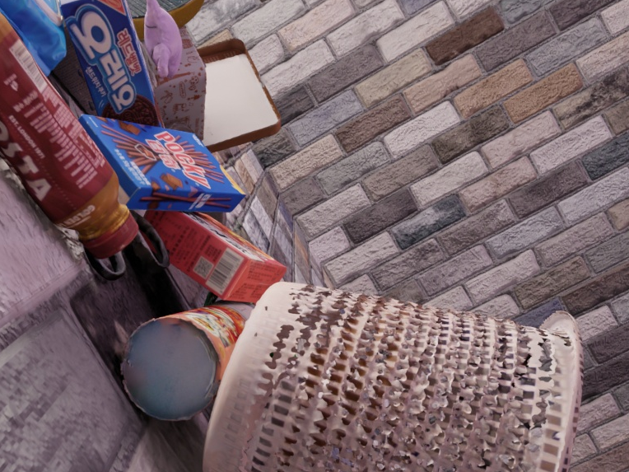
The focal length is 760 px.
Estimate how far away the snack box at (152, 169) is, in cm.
64.3
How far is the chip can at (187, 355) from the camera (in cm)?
59.0
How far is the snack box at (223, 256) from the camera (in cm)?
68.3
